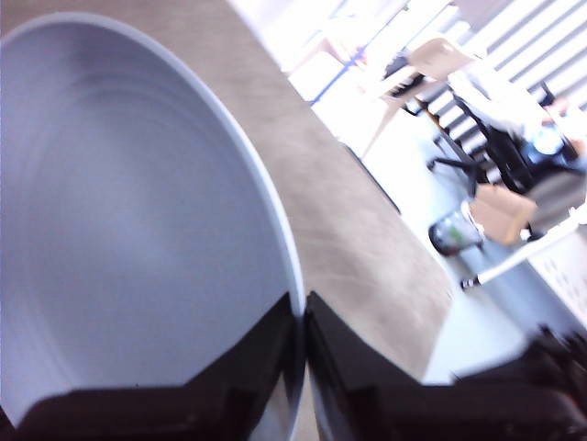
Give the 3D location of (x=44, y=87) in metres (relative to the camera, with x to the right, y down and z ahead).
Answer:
(-0.098, -0.051, 0.160)

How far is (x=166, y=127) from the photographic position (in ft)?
0.50

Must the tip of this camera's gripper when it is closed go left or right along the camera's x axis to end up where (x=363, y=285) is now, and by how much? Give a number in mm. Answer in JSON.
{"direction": "right", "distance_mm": 104}

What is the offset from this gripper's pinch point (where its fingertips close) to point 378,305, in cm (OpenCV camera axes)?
(12.7, 10.9, 56.2)

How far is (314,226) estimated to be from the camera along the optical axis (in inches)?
27.08

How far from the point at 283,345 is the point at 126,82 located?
0.11 meters

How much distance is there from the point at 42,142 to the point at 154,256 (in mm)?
67

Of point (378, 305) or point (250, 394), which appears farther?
point (378, 305)

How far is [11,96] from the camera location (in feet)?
0.54

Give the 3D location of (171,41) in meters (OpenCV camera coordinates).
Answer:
(-0.214, -0.298, 0.698)

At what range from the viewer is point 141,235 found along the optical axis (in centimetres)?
17.0

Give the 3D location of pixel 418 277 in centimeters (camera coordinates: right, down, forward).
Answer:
(22.4, 10.8, 79.0)

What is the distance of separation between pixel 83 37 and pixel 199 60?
2.030 ft

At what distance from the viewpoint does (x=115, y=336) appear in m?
0.18

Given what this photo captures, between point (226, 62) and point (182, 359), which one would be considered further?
point (226, 62)

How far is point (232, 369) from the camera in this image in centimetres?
8.5

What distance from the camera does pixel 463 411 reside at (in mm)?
53

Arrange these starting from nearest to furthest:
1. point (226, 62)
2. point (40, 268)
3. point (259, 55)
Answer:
point (40, 268), point (226, 62), point (259, 55)

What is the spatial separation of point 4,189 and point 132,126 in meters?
0.07

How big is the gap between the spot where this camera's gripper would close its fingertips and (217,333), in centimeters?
4.9

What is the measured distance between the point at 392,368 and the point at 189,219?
0.330ft

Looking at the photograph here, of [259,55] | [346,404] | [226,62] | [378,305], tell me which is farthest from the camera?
[259,55]

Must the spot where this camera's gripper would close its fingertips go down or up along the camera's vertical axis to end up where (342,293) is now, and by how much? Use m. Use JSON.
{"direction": "down", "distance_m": 0.084}

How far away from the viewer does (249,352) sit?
92 millimetres

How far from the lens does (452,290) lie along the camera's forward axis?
0.83m

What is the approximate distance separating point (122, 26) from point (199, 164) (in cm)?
5.0

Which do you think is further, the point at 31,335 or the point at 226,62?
the point at 226,62
